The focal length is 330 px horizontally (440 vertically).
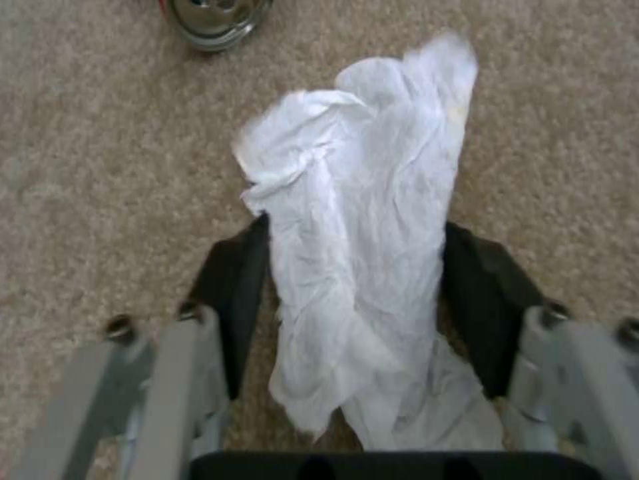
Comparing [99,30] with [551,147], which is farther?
[99,30]

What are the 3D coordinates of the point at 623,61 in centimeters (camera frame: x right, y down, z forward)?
(13.4, -6.0, 14.2)

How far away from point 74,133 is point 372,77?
0.508 ft

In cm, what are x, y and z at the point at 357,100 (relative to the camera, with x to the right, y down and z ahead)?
(1.6, -4.4, 13.4)

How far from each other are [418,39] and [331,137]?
0.06 m

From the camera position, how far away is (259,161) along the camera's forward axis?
13.8 centimetres

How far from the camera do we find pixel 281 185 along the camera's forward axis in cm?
13.3

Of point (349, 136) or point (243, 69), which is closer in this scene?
point (349, 136)

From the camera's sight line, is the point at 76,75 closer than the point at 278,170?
No

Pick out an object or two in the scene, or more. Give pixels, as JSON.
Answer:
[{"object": "crumpled tissue", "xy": [360, 253]}]

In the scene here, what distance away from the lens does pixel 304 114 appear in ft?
0.45

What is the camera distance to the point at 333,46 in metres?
0.16

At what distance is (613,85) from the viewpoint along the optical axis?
139mm

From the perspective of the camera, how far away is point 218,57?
0.17 m

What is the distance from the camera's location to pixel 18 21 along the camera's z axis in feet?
0.63

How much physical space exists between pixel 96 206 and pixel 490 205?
0.18 meters

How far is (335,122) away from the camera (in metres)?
0.13

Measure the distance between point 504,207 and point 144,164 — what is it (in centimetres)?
16.6
